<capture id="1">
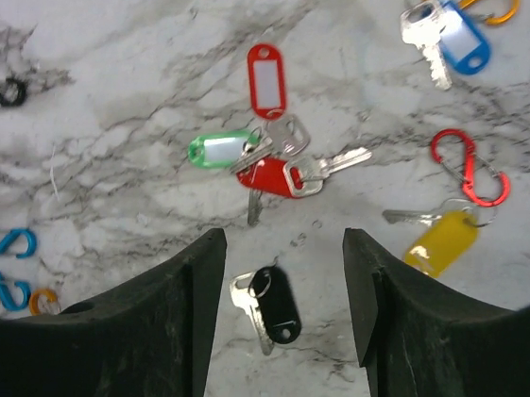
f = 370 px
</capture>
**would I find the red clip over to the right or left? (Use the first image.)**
Right.

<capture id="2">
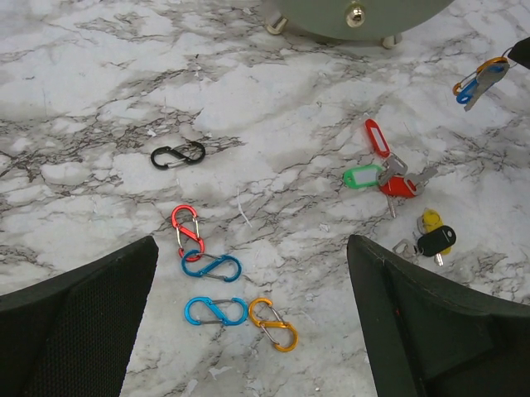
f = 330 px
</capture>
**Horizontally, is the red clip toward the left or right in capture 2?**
Left.

